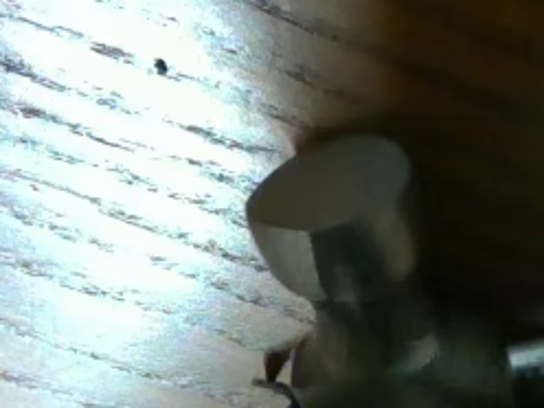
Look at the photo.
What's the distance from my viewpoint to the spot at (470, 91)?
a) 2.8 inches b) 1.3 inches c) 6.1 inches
a)
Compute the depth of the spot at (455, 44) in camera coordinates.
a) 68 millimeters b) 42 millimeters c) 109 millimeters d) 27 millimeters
a)
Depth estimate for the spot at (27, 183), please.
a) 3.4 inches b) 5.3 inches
a)
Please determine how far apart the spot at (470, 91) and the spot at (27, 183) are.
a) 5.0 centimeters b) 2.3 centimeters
a)
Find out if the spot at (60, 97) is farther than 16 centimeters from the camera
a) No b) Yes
a)
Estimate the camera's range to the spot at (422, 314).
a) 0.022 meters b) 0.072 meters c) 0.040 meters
b)
